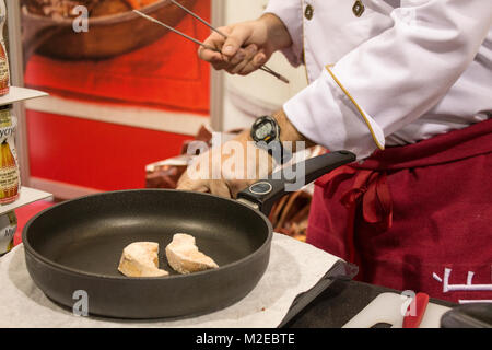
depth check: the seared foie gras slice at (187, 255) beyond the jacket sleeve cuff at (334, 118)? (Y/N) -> N
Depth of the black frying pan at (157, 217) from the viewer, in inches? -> Somewhere near 43.3 in.
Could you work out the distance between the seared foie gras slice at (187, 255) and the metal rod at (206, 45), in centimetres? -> Around 46.5 cm.
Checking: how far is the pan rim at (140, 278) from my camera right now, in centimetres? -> About 85.2 cm from the camera.
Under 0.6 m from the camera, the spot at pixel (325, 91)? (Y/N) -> N
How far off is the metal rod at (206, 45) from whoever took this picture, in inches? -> 52.1 in.
